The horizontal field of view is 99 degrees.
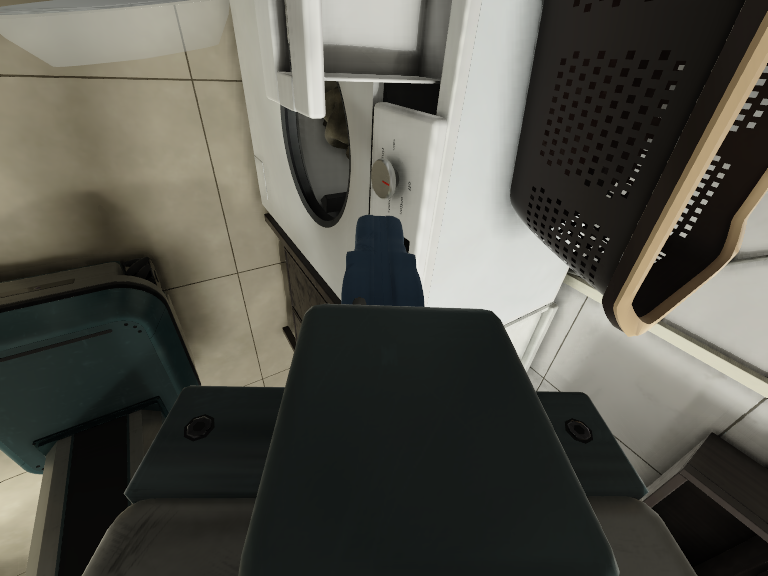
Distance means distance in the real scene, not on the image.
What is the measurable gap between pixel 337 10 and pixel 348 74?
0.168 feet

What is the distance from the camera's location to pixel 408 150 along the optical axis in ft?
1.218

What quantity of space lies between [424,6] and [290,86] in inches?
7.37

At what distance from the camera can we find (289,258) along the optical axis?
1.011m

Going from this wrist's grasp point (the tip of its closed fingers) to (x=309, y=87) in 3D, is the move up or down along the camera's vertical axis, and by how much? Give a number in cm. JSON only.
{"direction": "up", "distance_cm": 12.4}

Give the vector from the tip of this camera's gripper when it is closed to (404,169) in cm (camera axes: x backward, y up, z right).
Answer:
(-22.1, 11.1, 2.7)

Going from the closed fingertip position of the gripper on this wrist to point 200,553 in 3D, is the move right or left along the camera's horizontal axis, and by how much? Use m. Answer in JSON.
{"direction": "left", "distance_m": 0.020}

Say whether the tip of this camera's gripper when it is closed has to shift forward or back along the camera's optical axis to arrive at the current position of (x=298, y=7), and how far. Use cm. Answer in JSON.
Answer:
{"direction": "forward", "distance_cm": 6.1}

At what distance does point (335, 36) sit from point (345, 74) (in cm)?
3.3

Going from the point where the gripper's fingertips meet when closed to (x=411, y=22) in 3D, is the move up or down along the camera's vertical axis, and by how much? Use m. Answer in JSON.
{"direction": "up", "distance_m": 0.251}

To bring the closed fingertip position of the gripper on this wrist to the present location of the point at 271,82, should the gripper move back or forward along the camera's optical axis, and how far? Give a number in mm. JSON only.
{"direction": "forward", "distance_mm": 148}

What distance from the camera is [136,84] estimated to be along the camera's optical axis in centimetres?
79.6

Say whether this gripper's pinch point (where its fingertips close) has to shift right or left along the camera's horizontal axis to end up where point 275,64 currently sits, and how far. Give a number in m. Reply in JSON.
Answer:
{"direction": "left", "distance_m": 0.095}

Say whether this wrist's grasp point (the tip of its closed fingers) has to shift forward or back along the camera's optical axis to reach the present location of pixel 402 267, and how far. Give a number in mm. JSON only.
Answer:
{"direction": "back", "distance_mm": 45}

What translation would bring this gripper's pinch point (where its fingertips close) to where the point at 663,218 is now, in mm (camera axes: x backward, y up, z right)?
(-99, 27, 229)

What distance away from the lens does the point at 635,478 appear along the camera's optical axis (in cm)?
5.4

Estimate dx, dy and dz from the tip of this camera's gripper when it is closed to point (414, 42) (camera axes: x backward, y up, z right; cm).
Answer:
(-19.2, 24.0, 3.6)

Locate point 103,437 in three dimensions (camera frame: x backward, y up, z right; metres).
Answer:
(-0.884, -0.403, -0.757)

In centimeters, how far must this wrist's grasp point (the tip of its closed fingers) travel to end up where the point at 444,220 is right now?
25.8

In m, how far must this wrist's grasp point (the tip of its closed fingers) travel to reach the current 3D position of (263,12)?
0.261
